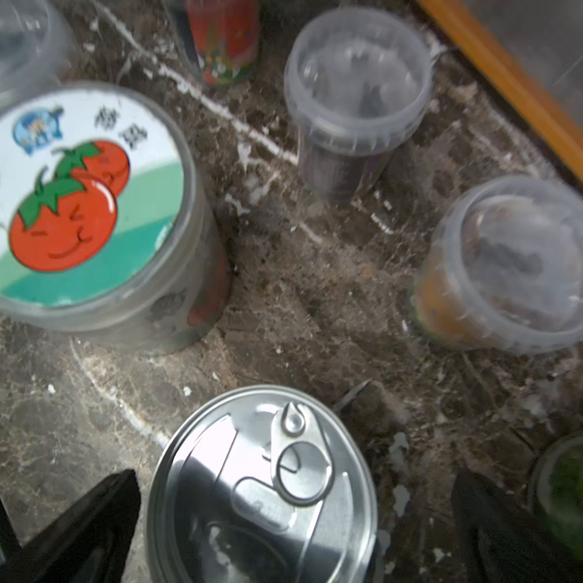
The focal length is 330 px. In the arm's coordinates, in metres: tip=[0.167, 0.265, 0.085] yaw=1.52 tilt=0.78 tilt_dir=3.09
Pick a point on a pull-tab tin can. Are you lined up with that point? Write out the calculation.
Pull-tab tin can: pixel (264, 493)
Spot straight below the gripper: (292, 478)
Error right in the image ≈ -0.010 m
Error up in the image ≈ -0.005 m
Image right, in the arm's axes = (cos(yaw), sin(yaw)) = (cos(1.52), sin(1.52)) = (0.051, 0.999)
Image up, in the arm's axes = (-sin(yaw), cos(yaw)) = (-0.999, 0.051)
Move = error right × image right + error up × image up = -0.010 × (0.051, 0.999) + (-0.005) × (-0.999, 0.051) = (0.004, -0.010) m
Target = tip + move = (0.167, 0.265) + (0.004, -0.010) = (0.171, 0.255) m
Length of the move = √(0.004² + (-0.010)²) = 0.011 m
Lined up (within 0.02 m)? 0.011 < 0.02, so yes
